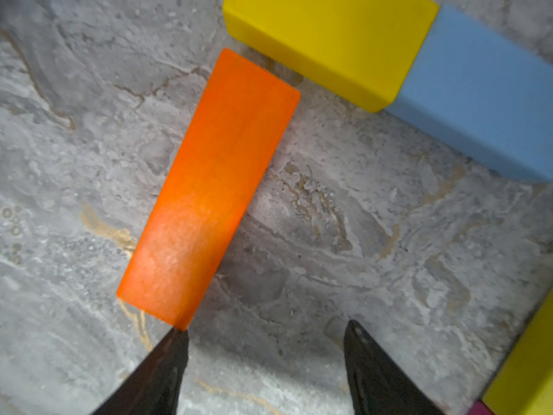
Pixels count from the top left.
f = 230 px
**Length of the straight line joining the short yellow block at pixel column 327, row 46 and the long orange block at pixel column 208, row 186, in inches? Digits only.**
2.2

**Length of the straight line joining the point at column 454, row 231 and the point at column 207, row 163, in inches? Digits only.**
4.0

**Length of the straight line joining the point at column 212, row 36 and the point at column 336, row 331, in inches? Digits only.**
4.7

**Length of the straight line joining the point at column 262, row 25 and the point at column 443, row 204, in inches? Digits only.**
3.6

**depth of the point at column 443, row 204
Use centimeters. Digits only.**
9.7

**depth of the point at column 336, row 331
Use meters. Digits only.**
0.102

